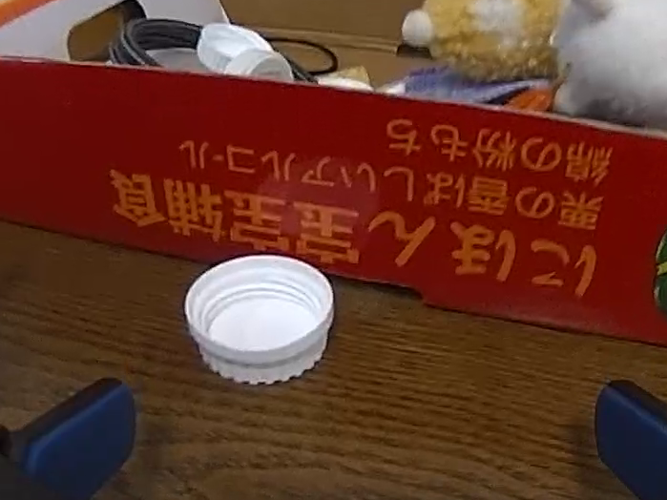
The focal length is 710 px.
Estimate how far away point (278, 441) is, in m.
0.173
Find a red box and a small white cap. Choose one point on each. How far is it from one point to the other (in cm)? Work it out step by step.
Red box: pixel (528, 216), depth ≈ 18.7 cm
Small white cap: pixel (258, 315), depth ≈ 19.0 cm
Difference in the image plane ≈ 7.7 cm
Depth difference = 19.0 - 18.7 = 0.3 cm
Distance = √(difference in the image plane² + depth difference²) = √(7.7² + 0.3²) = 7.7 cm
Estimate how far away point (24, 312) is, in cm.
20.9
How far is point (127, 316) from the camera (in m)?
0.209
